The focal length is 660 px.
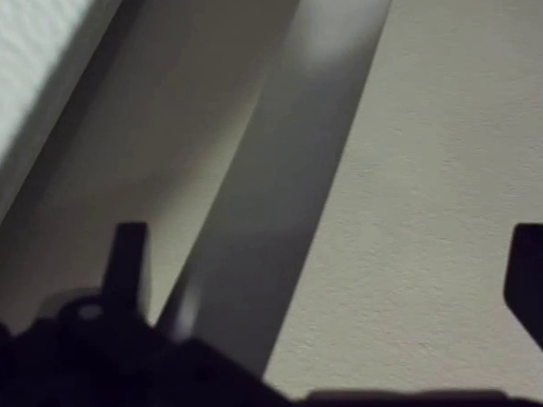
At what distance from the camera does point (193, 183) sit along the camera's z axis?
0.896 m

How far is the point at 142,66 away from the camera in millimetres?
1014

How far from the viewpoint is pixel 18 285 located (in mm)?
834

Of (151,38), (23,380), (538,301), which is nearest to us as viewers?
(23,380)

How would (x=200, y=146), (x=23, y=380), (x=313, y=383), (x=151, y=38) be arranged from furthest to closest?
(x=151, y=38) → (x=200, y=146) → (x=313, y=383) → (x=23, y=380)

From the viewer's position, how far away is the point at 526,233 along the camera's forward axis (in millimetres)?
159

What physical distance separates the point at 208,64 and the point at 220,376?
0.950m

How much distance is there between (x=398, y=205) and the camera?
0.850m

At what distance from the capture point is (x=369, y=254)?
81.6cm

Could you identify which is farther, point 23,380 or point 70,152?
point 70,152

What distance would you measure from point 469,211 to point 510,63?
0.257 metres

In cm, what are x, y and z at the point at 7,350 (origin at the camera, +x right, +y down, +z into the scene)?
(-4.3, 2.4, 10.6)

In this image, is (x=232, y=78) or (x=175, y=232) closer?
(x=175, y=232)

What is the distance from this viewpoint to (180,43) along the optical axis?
1034 mm

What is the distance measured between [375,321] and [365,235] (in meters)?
0.113

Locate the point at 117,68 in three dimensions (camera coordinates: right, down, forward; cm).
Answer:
(-24.3, -21.3, 101.5)

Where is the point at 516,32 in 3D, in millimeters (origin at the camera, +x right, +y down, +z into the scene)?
(352, -249, 992)

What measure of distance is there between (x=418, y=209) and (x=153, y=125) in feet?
1.273

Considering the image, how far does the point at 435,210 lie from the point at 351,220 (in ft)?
0.337

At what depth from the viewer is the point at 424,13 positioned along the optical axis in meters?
1.030

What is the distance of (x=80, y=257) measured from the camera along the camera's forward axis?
0.849 m

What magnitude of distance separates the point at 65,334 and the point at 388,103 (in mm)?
868

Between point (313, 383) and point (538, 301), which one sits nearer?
point (538, 301)
